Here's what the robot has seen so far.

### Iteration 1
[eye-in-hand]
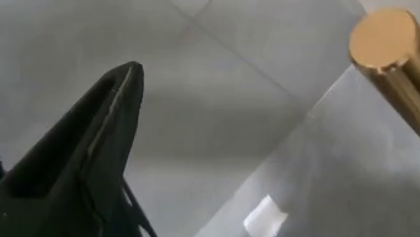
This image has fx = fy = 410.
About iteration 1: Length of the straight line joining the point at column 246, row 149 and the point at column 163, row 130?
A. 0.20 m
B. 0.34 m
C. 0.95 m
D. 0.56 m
A.

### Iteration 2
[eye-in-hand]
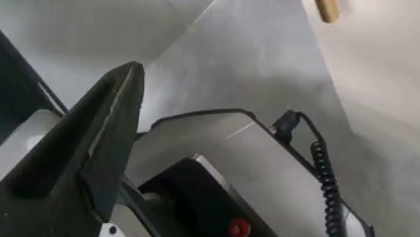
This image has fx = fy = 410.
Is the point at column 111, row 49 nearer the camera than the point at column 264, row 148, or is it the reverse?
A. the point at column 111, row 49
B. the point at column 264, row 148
B.
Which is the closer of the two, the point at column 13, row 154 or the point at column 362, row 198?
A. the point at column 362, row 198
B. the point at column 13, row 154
B.
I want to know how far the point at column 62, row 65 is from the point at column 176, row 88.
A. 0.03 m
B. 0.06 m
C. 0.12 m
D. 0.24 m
D.

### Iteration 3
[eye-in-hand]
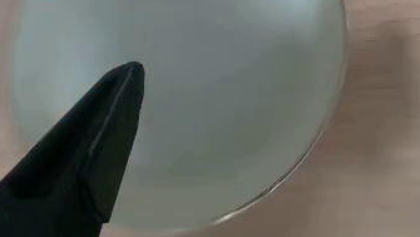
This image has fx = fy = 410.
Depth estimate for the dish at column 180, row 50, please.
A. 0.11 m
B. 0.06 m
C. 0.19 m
C.
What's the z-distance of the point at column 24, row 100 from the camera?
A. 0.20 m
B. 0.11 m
A.
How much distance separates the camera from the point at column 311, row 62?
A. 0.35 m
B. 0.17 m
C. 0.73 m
B.
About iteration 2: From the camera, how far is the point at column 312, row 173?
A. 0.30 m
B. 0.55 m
B.
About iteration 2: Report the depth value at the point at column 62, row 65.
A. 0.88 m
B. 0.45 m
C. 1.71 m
A.
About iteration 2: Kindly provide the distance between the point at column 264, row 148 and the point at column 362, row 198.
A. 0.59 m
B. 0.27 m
B.
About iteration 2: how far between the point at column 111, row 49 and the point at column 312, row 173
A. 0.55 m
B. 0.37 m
A.
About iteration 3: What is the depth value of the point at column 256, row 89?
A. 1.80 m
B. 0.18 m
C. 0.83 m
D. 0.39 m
B.
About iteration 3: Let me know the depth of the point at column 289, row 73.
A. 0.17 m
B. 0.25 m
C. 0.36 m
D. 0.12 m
A.
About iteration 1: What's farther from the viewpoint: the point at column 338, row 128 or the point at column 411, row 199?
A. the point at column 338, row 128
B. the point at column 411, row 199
A.
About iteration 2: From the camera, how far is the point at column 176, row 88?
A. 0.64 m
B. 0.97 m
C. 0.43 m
B.
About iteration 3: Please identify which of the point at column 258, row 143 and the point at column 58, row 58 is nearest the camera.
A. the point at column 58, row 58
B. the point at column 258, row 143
B.
